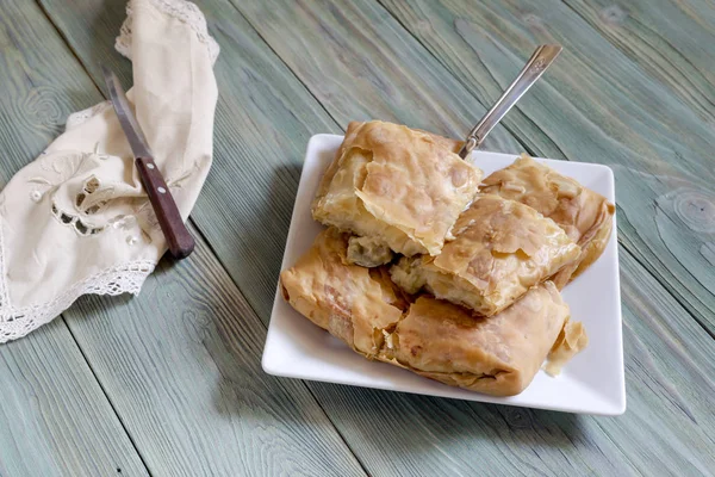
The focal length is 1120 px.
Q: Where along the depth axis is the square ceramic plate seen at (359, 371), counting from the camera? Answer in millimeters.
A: Estimated at 732 millimeters.
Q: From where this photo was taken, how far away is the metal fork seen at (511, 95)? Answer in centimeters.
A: Roughly 86.3 centimeters from the viewpoint.
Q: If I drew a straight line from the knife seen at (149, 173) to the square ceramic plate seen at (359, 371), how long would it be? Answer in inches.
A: About 8.9 inches, straight-line.
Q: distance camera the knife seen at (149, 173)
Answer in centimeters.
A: The depth is 82.9 centimeters.
